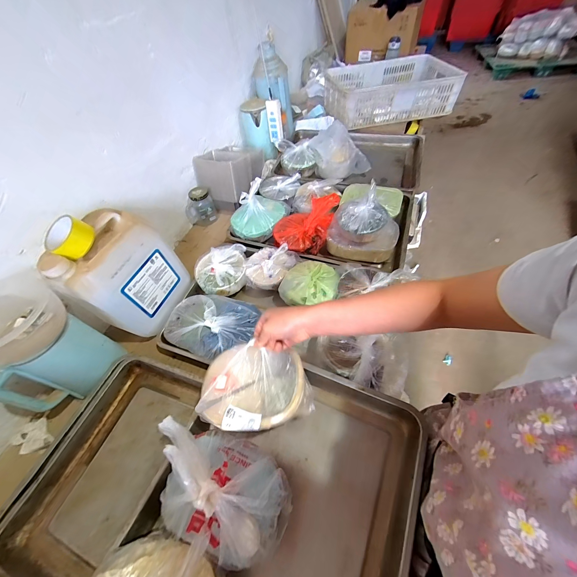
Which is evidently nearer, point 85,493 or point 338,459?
point 338,459

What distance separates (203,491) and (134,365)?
0.414m

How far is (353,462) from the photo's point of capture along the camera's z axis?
1.441 ft

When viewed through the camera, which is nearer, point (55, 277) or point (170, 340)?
point (55, 277)

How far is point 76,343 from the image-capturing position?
1.853ft

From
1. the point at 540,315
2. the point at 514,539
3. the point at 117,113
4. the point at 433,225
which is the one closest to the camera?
the point at 514,539

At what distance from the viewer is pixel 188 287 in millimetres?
777

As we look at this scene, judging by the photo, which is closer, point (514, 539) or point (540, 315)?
point (514, 539)

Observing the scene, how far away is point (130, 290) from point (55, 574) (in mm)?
513

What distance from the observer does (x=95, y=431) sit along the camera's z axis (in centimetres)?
57.1

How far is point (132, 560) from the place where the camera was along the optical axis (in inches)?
13.53

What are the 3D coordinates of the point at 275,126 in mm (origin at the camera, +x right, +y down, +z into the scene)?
(-54, -686, 1071)

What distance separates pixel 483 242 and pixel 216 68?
190.3 cm

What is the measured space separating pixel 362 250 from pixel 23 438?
3.216 ft

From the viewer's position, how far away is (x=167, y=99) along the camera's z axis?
80.2 centimetres

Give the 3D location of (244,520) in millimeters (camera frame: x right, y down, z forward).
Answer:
(-58, 308, 336)

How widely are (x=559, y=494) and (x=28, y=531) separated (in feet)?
2.617

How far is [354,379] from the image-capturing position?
53.1 cm

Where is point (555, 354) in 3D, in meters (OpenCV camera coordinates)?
(0.210, 0.052, 0.199)

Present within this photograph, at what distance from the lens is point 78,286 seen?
52.2cm

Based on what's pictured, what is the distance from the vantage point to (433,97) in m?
1.260

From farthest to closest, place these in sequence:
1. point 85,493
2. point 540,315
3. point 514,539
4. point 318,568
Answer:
point 85,493, point 318,568, point 540,315, point 514,539

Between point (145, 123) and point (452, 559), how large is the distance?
41.11 inches
